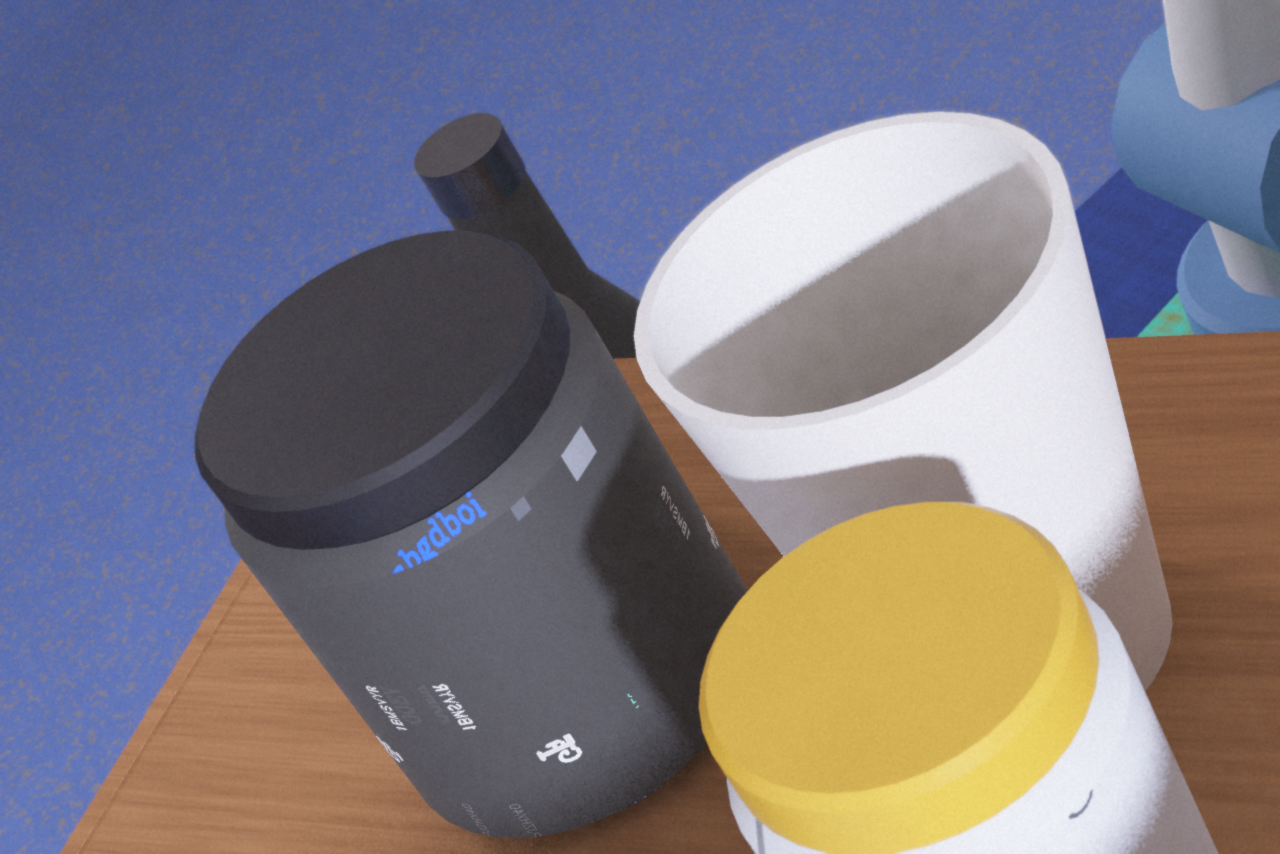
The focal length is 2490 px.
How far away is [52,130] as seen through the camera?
11.369 feet

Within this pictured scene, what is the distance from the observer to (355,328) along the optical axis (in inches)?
20.07

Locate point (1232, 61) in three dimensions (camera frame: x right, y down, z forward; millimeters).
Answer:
(213, -132, 898)

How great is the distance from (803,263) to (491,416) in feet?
0.23

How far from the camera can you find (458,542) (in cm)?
47.8

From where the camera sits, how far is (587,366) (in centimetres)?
49.8

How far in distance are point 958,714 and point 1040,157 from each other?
0.13 meters

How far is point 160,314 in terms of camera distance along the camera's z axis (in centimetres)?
297.4

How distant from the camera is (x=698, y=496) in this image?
0.60 metres

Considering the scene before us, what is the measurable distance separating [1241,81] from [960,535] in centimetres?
55.0

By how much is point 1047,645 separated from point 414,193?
2.59m

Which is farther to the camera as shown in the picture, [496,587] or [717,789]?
[717,789]

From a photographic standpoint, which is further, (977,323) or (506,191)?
(506,191)

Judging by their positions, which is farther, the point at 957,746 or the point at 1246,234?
the point at 1246,234

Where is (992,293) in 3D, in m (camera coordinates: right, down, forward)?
(0.070, -0.027, 0.496)

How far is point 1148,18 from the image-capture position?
100.70 inches

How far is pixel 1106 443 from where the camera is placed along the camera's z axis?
0.46 m

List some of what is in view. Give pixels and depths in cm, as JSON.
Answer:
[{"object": "jar", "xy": [472, 530], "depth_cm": 47.8}]
